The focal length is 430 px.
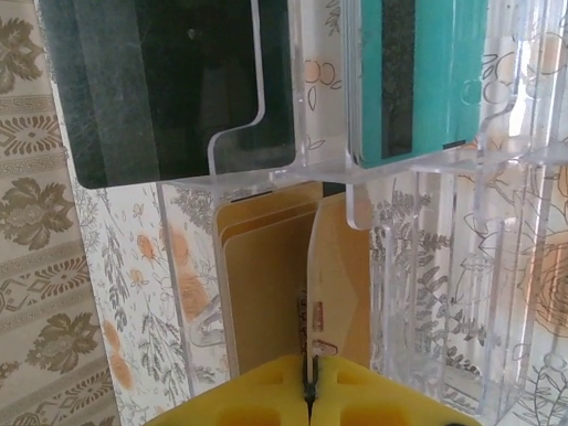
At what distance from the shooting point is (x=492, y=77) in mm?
145

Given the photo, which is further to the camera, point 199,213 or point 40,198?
point 40,198

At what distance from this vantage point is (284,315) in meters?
0.11

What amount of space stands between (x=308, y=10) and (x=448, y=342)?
0.16 m

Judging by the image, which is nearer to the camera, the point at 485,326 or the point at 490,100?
the point at 490,100

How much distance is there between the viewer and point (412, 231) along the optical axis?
0.18 meters

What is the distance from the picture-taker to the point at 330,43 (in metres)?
0.18

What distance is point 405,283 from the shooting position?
0.623 feet

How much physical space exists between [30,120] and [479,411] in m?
0.41

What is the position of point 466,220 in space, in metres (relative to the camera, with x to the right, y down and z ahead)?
(0.071, 0.003, 0.164)

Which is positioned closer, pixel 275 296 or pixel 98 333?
pixel 275 296

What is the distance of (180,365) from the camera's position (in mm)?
346

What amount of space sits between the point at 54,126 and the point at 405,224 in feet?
1.17

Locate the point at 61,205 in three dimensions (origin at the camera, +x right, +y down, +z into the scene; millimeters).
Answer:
(-215, -7, 423)

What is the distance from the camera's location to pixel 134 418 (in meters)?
0.44

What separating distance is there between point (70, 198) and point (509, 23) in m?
0.41

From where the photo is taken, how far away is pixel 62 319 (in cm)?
44.4
